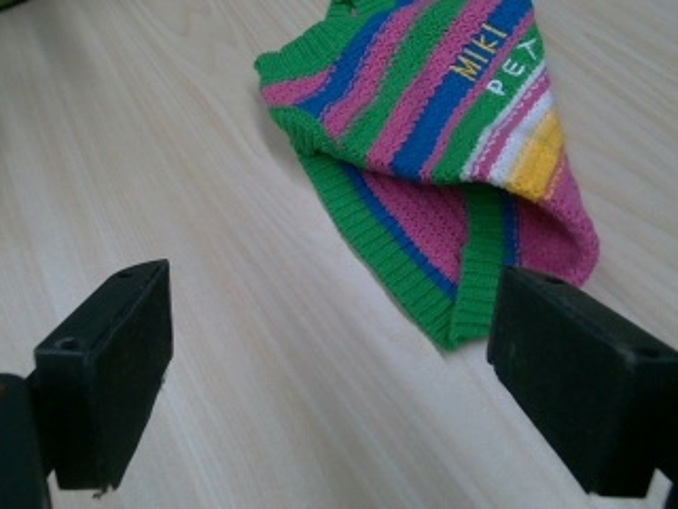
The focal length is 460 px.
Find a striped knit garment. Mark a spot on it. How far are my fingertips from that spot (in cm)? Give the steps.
Where the fingertips would meet: at (321, 289), depth ≈ 11.2 cm
Striped knit garment: at (405, 92), depth ≈ 23.8 cm
Forward = object depth - fingertip depth = 23.8 - 11.2 = 12.6 cm
Right of the fingertips ≈ 5.4 cm
Down from the fingertips ≈ -9.3 cm
Straight-line distance = √(forward² + right² + down²) = √(12.6² + 5.4² + (-9.3)²) = 16.6 cm
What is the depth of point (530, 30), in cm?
24.2
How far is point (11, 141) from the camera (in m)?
0.272
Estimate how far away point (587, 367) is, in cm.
7.1
